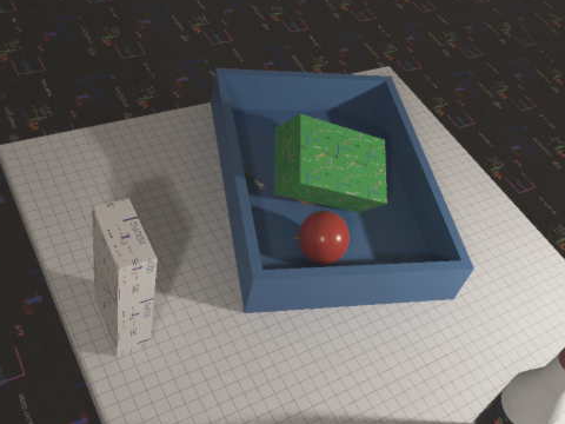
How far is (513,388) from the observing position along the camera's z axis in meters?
0.693

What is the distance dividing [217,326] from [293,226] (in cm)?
19.9

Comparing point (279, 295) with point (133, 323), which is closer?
point (133, 323)

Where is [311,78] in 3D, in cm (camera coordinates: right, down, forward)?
(4.7, -21.8, 108.1)

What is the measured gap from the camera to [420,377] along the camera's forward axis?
845mm

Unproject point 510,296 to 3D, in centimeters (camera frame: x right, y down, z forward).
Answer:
(33.1, 12.3, 95.8)

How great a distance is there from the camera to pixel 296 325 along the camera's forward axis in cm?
86.2

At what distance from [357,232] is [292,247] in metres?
0.106

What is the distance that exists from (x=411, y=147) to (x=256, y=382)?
440 millimetres

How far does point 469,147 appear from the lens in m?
2.217

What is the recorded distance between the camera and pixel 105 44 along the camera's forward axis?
2210 millimetres

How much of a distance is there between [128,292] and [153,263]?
4.7 centimetres

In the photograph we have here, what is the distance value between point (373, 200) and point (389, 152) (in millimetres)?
188

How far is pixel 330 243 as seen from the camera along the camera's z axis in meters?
0.879

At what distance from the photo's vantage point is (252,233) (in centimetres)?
85.0

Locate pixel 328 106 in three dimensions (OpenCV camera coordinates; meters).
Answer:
(0.080, -0.181, 1.137)

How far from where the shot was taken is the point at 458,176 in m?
1.106

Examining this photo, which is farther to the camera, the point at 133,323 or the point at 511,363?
the point at 511,363

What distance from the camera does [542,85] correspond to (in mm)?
2550

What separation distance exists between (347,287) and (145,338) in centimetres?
25.7
